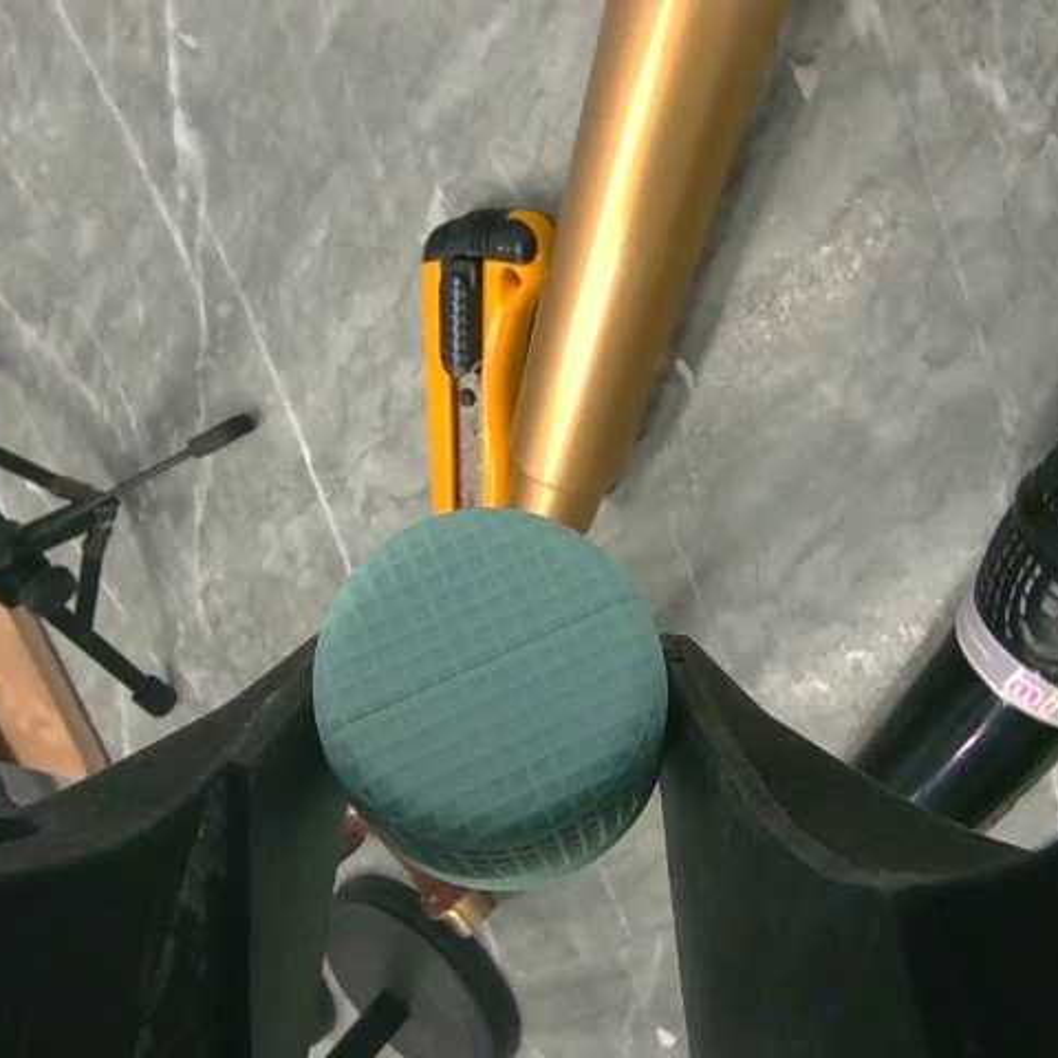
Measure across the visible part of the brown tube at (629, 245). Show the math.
True size ≈ 3.2 cm
Opposite edges: (558, 220), (693, 268)
Apparent size = sqrt((693 - 558)^2 + (268 - 220)^2) = 143 px
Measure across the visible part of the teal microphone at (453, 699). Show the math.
True size ≈ 4.1 cm
Opposite edges: (314, 699), (666, 699)
Apparent size = 666 - 314 = 352 px
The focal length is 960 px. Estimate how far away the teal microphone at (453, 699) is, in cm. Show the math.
Depth = focal length * true size / apparent size = 960 * 4.1 / 352 = 11.2 cm
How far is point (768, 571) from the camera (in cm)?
25.2
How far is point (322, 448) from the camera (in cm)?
33.3
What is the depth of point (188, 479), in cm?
38.7
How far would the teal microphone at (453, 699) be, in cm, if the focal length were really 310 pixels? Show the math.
Depth = focal length * true size / apparent size = 310 * 4.1 / 352 = 3.6 cm
